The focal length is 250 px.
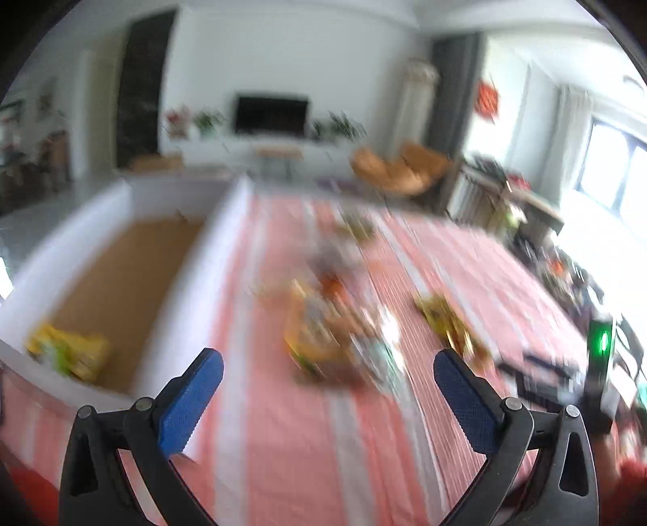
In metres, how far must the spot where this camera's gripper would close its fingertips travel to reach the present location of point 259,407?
0.14

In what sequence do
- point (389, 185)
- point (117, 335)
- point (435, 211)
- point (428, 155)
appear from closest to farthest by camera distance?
point (117, 335) → point (389, 185) → point (428, 155) → point (435, 211)

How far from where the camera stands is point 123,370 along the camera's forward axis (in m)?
0.20

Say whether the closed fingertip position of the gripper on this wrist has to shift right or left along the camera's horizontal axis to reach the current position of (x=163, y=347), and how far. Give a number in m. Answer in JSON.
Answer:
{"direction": "left", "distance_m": 0.121}

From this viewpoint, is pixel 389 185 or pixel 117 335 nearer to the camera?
pixel 117 335

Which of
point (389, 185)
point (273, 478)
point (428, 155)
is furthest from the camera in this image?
point (428, 155)

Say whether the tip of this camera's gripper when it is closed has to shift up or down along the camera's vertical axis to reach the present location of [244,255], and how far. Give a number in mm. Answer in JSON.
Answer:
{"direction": "up", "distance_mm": 76}

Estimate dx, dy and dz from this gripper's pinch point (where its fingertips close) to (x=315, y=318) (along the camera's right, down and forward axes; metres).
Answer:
(-0.014, 0.012, 0.158)

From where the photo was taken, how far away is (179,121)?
216.9cm

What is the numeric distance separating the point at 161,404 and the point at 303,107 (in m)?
3.08

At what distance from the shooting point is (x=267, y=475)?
6.44 inches

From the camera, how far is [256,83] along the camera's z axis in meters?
2.12

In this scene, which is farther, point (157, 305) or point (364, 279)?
point (364, 279)

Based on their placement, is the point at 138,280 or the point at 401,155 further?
the point at 401,155

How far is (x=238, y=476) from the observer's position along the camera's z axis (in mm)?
157

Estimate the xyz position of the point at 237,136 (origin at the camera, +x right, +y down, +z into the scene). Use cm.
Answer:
(-104.3, -166.6, 244.2)

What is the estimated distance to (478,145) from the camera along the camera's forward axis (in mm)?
2025

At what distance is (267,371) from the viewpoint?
254mm

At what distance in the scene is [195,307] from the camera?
223 mm

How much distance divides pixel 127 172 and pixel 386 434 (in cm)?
346.1

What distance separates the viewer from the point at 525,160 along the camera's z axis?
7.012ft

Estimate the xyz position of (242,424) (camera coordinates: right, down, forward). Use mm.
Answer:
(-81, 139, 199)

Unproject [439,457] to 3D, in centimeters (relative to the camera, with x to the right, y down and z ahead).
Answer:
(11.8, 18.9, 19.4)

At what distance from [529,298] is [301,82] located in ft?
9.81

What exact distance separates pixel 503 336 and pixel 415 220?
1.495 ft

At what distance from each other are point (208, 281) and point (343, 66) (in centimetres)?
311.8

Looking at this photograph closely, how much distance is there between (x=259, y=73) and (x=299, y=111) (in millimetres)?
711
